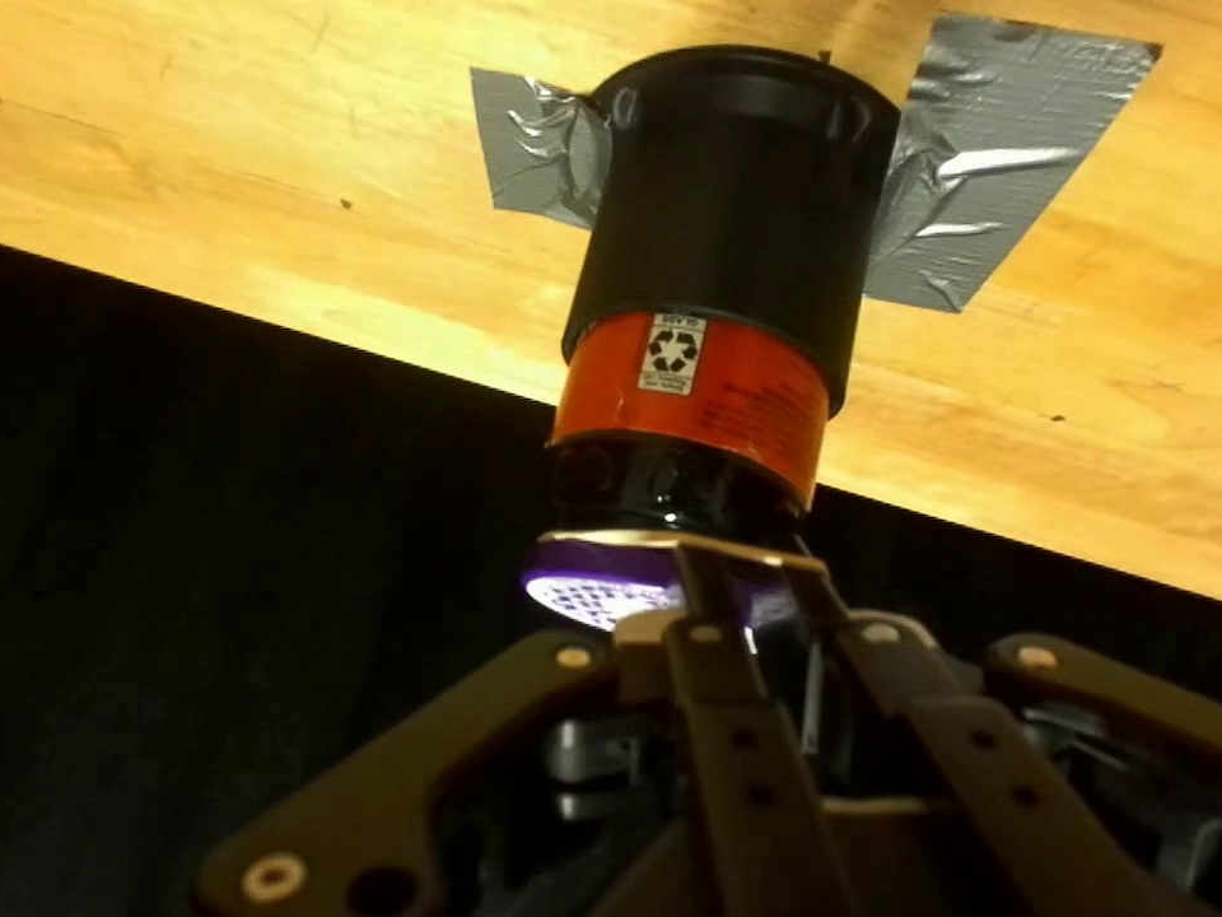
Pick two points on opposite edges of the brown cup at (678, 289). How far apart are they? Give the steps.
True size ~ 7.4 cm
Edge pixels: (580, 279), (857, 310)
Size in the image = sqrt((857 - 580)**2 + (310 - 279)**2) = 279 px
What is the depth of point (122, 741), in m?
0.632
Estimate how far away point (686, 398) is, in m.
0.220
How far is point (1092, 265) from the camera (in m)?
0.278
